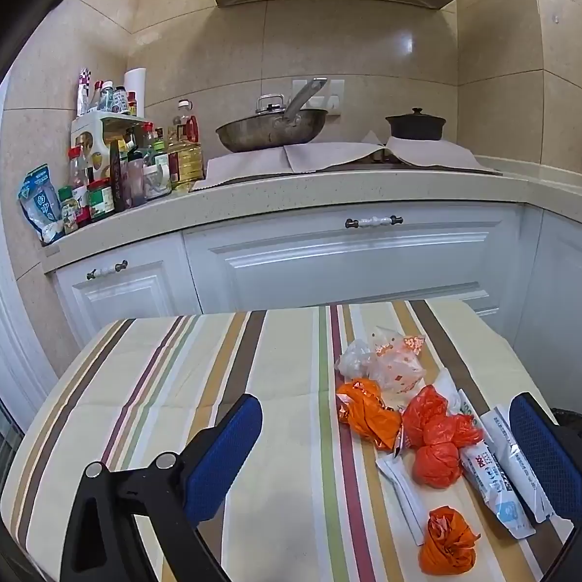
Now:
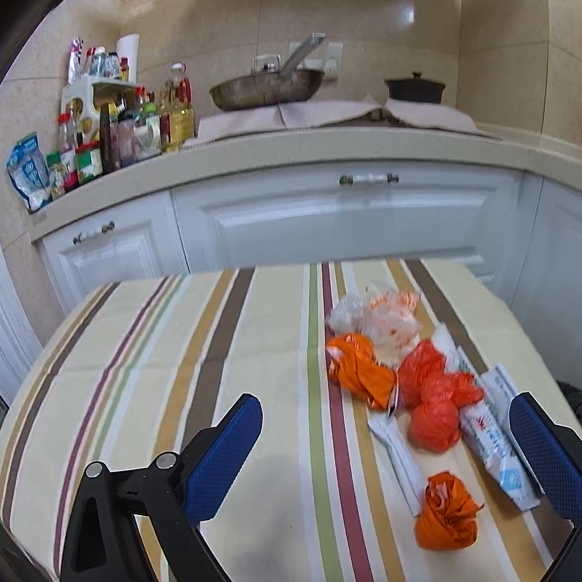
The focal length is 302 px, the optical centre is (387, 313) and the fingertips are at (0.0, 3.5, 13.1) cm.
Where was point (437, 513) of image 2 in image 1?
[437, 542]
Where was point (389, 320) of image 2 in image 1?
[395, 365]
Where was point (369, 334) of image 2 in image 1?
[376, 379]
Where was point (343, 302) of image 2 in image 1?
[352, 348]
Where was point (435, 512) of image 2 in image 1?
[436, 542]
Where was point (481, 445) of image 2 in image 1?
[479, 481]
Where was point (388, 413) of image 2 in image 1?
[395, 454]
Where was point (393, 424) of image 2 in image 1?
[399, 464]
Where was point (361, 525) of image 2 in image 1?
[369, 553]
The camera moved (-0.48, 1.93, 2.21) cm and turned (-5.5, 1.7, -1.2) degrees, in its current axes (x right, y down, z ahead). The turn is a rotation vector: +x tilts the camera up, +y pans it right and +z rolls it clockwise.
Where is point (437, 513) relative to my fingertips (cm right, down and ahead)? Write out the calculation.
In image 1: (437, 542)
Lens distortion: too large to triangulate
Depth by eye ≈ 16.6 cm
Right of the camera ≈ 3.3 cm
Down from the camera ≈ 13.2 cm
From the fingertips = (right, down, depth) - fingertips = (3.3, 13.2, 16.6) - (0.0, 3.5, 13.1) = (3.3, 9.7, 3.5) cm
Would the fingertips close on that exact spot? no
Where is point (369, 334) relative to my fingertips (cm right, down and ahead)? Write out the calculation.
In image 1: (376, 379)
Lens distortion: too large to triangulate
Depth by eye ≈ 32.4 cm
Right of the camera = (x - centre x) · depth / focal length = (369 - 387) · 32.4 / 302 = -1.9 cm
Down from the camera = (y - centre y) · depth / focal length = (334 - 313) · 32.4 / 302 = 2.3 cm
From the fingertips = (right, down, depth) - fingertips = (-1.9, 2.3, 32.4) - (0.0, 3.5, 13.1) = (-1.9, -1.2, 19.3) cm
Would the fingertips close on that exact spot? no
